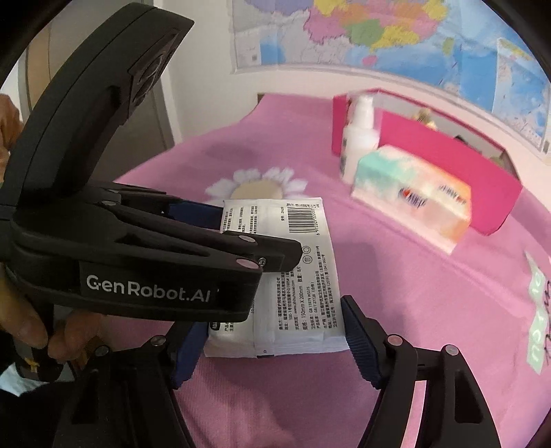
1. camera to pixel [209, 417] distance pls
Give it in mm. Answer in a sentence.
The distance from the camera to pixel [209, 417] is 92 millimetres.
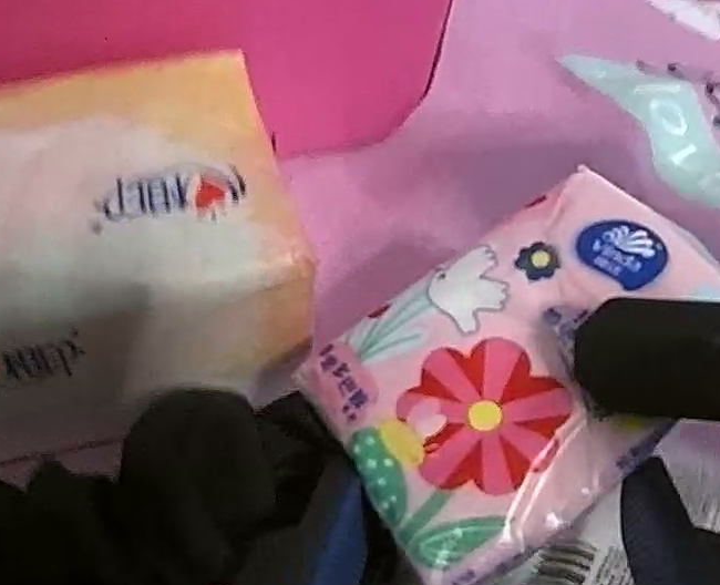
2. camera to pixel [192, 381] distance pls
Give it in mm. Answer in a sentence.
The distance from the camera to pixel [192, 381] is 143 millimetres.
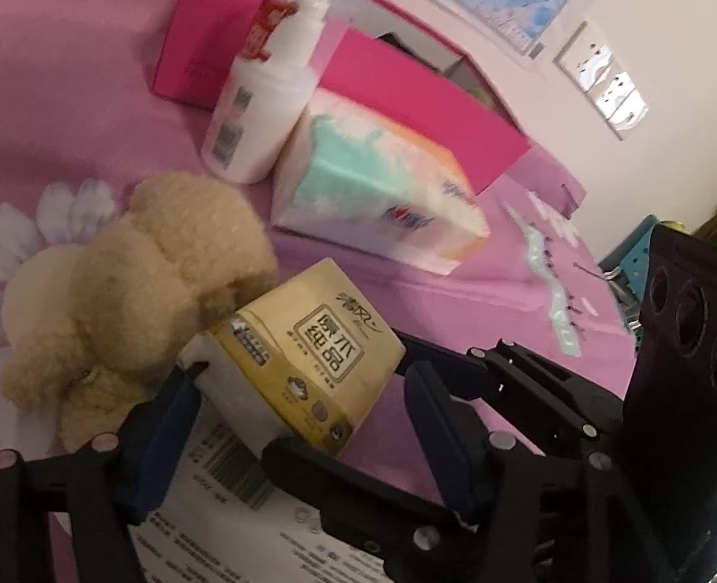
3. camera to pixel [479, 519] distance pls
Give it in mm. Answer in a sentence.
The distance from the camera to pixel [479, 519] is 69 millimetres.
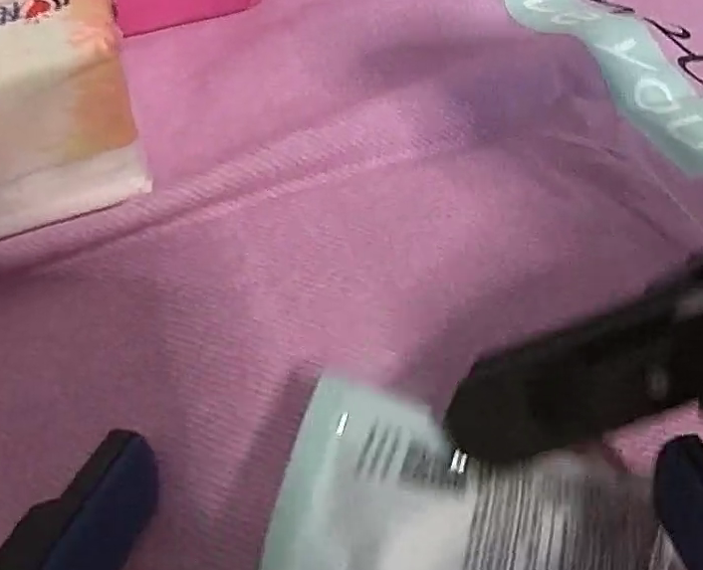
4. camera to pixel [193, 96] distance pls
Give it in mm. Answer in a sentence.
The distance from the camera to pixel [193, 96] is 188 millimetres.
